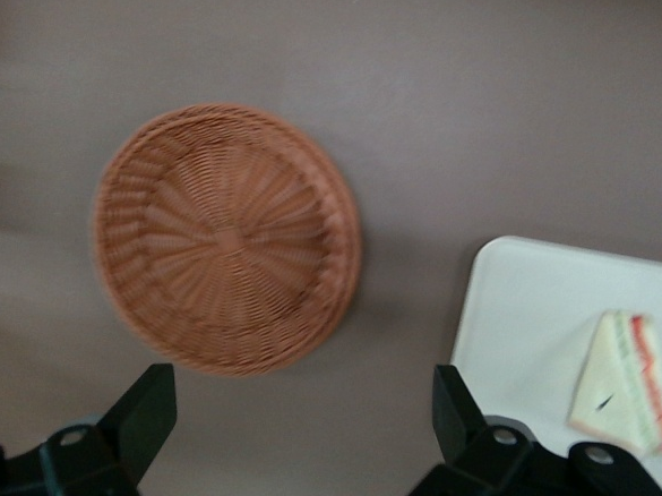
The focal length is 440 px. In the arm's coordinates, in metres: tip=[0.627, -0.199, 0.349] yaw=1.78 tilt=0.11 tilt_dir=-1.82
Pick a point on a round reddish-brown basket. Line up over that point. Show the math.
Round reddish-brown basket: at (228, 227)
Where the gripper would land: (355, 248)
Offset right in the picture ≈ -0.148 m
Offset up in the picture ≈ 0.018 m
Picture right, in the arm's axes = (cos(yaw), sin(yaw)) = (cos(1.78), sin(1.78)) = (-0.208, 0.978)
Picture up, in the arm's axes = (-sin(yaw), cos(yaw)) = (-0.978, -0.208)
Move = offset right · picture right + offset up · picture up = -0.148 · (-0.208, 0.978) + 0.018 · (-0.978, -0.208) = (0.013, -0.148) m
Target = tip + move = (0.627, -0.199) + (0.013, -0.148) = (0.640, -0.347) m
Length of the move = √(0.013² + (-0.148)²) = 0.149 m
Lined up to begin with (within 0.02 m)? 0.149 ≥ 0.02, so no
